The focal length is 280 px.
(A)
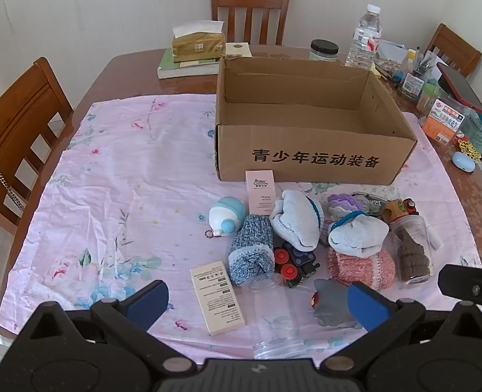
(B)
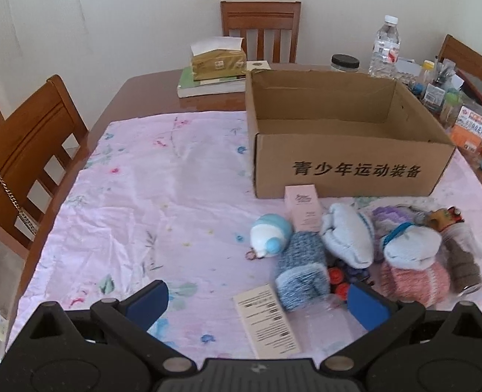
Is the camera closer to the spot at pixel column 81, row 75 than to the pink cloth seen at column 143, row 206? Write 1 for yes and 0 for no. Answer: 0
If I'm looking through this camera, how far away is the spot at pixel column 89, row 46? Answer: About 47.7 in from the camera.
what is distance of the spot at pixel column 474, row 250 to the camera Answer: Around 10.0 in.
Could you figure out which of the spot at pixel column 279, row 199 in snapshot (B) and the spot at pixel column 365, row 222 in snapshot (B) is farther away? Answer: I'd go with the spot at pixel column 279, row 199 in snapshot (B).
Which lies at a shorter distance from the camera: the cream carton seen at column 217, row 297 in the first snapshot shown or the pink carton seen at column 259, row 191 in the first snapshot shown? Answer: The cream carton is in front.
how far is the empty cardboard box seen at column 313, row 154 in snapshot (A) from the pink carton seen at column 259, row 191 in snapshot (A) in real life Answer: Best guess: 3.5 in.
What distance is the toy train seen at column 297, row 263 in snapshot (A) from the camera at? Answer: I'd say 12.1 in.
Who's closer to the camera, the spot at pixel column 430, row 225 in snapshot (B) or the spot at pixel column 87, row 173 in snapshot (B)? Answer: Pretty sure it's the spot at pixel column 430, row 225 in snapshot (B).
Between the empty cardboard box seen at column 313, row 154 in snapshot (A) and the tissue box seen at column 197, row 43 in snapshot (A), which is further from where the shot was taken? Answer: The more distant is the tissue box.
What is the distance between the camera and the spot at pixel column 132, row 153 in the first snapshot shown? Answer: Around 17.6 in.
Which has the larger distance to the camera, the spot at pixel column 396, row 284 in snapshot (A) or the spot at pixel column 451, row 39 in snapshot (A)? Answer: The spot at pixel column 451, row 39 in snapshot (A) lies farther out.
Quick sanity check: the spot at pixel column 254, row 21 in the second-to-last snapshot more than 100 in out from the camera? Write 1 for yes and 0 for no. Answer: 0
